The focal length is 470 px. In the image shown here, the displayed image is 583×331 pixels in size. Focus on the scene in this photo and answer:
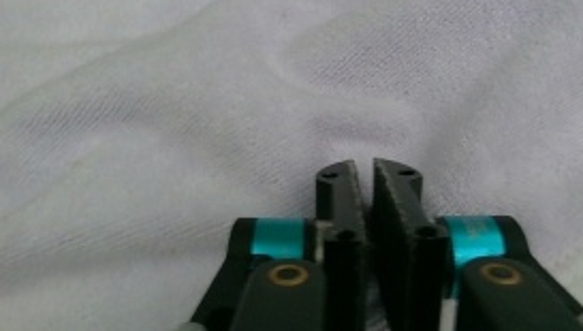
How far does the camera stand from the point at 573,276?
9.9cm

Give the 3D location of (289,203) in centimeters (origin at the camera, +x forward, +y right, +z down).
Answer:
(10.6, 0.0, 0.9)

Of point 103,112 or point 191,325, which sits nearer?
point 191,325

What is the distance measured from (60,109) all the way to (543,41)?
0.459 ft

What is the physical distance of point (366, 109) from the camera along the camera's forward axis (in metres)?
0.129

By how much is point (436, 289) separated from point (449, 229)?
1.1 centimetres

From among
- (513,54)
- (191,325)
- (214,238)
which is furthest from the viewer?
(513,54)

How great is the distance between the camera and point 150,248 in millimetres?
120

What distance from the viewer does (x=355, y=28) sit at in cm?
14.1

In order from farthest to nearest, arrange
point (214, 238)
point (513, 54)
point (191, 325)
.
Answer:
1. point (513, 54)
2. point (214, 238)
3. point (191, 325)

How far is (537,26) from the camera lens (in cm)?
13.3

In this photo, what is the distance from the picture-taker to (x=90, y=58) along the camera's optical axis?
0.493ft

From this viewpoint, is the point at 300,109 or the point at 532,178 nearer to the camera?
the point at 532,178

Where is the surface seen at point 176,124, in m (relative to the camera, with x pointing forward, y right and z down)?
(0.134, -0.032, -0.011)

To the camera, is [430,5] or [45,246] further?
[430,5]

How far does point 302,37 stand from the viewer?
0.144m

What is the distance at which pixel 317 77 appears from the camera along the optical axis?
5.38 inches

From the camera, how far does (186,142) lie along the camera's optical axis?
0.132m

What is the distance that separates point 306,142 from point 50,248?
0.233 ft

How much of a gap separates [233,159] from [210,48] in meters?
0.039

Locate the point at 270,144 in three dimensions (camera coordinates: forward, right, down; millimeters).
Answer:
(124, -5, -6)
